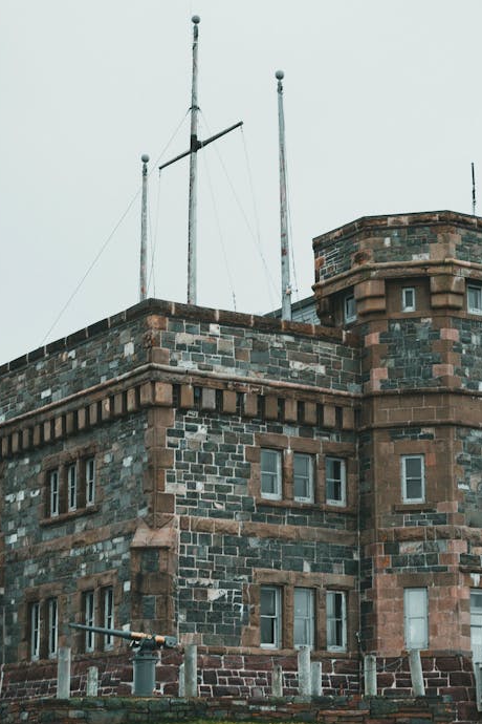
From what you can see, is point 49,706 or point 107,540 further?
point 107,540

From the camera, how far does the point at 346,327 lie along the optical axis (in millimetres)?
44026

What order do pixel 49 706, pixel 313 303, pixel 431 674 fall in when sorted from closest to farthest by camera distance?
pixel 49 706 < pixel 431 674 < pixel 313 303

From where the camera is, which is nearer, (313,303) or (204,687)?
(204,687)

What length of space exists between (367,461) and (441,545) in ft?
9.84

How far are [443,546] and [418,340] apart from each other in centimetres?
531

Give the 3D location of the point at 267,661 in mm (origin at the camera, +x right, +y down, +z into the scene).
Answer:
(633, 7094, 39670)

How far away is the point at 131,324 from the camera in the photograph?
1607 inches

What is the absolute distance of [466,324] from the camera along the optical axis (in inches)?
1682

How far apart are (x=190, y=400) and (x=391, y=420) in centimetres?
545

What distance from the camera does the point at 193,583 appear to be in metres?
39.1

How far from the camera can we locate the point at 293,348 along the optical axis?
138 feet

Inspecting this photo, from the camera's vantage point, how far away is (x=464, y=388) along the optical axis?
42010mm

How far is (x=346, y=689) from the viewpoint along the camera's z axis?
134 feet

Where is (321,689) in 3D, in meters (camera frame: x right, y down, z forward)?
(1.91, 7.80, 39.79)

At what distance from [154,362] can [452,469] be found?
7.91 meters

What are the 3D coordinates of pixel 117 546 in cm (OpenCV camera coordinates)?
(-294, 440, 4009)

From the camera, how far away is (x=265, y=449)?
41.5 m

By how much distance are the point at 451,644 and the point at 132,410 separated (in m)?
9.53

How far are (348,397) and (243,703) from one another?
10.2 metres

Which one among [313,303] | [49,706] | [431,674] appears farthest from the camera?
[313,303]

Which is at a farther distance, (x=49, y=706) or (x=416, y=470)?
(x=416, y=470)

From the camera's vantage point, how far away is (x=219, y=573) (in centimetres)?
3959
